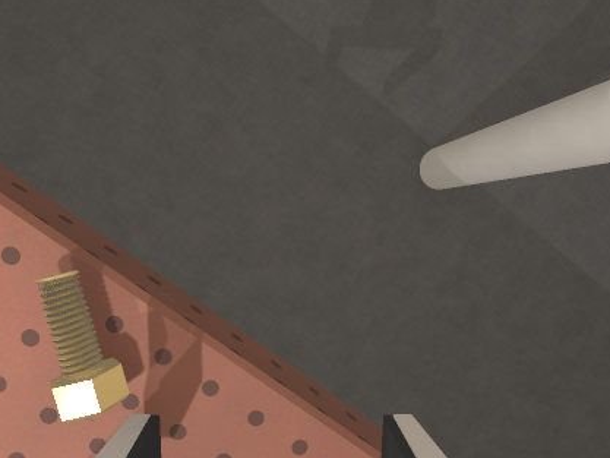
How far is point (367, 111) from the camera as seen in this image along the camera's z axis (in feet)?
2.97

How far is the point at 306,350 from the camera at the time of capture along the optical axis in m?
0.90

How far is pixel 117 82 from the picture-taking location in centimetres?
83.5

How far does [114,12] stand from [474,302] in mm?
967

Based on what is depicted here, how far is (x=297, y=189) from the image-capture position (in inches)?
34.99

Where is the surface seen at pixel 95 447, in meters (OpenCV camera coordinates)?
(-0.057, 0.060, 0.103)

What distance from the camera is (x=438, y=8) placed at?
3.025 ft

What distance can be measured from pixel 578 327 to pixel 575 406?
0.640 ft

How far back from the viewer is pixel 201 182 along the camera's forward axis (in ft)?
2.82

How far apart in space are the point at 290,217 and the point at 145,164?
0.32 m

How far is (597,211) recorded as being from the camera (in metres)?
0.98

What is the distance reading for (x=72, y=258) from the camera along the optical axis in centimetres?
10.2

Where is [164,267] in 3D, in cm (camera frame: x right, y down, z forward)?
(-30.1, 8.3, 85.2)
